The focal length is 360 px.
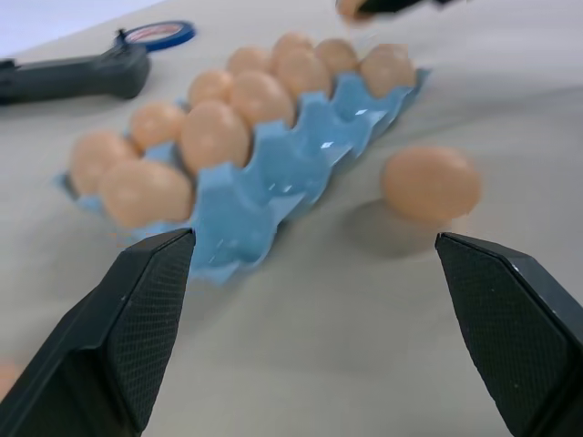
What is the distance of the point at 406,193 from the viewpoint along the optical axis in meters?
0.18

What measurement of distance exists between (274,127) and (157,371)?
0.542ft

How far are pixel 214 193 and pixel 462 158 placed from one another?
125mm

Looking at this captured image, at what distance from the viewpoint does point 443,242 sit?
10.2cm

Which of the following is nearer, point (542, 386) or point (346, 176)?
point (542, 386)

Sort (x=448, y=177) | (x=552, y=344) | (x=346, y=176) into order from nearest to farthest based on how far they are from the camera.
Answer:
1. (x=552, y=344)
2. (x=448, y=177)
3. (x=346, y=176)

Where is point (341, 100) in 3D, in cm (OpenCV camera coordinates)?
(3.5, -8.6, 25.8)

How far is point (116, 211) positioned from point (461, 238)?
0.509 feet

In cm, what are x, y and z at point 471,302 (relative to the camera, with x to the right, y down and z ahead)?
(4.3, 2.0, 8.5)

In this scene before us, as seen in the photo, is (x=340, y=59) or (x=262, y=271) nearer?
(x=262, y=271)

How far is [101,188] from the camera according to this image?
0.590ft

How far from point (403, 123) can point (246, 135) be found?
0.442 ft

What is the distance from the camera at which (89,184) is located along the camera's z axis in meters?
0.19

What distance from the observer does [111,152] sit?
0.20 m

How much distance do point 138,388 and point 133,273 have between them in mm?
21

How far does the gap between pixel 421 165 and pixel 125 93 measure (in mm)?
337

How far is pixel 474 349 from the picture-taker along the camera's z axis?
83 mm

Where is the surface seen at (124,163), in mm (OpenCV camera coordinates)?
(-85, -29, 181)

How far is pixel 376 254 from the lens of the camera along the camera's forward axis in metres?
0.18

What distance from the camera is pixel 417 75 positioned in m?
0.27

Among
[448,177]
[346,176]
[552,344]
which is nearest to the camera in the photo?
[552,344]

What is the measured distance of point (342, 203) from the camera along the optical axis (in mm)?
216

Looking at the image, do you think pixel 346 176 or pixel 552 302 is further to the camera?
pixel 346 176
